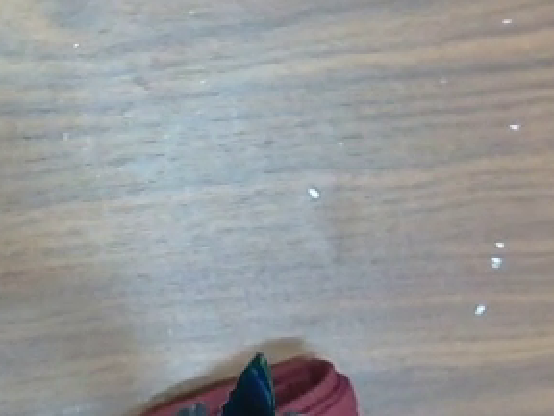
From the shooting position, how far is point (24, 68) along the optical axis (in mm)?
228

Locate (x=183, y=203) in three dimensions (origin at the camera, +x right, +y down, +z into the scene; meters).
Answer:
(-0.030, -0.001, 0.247)

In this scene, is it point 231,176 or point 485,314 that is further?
point 485,314

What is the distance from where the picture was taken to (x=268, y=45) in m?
0.25

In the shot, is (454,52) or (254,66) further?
(454,52)

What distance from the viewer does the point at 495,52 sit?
28.6cm

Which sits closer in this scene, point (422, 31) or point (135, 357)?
point (135, 357)

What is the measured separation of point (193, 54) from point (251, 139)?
0.03m

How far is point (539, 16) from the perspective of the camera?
0.959 ft

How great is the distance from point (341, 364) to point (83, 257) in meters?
0.10

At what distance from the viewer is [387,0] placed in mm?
269

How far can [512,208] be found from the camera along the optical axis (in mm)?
294

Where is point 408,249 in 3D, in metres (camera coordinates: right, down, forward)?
(0.049, 0.016, 0.279)

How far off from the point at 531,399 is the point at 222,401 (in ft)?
0.45

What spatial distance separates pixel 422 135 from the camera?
277 mm

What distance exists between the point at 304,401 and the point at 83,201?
0.325 ft

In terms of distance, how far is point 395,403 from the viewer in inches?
11.07

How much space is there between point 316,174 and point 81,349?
3.87 inches

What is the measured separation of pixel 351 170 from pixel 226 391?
8.9 cm

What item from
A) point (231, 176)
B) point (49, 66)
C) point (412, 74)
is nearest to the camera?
point (49, 66)

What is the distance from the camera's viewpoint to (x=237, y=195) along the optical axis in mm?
253

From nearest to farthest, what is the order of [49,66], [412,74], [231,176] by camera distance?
[49,66], [231,176], [412,74]

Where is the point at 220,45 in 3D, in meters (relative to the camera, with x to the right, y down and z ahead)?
(-0.018, -0.051, 0.248)
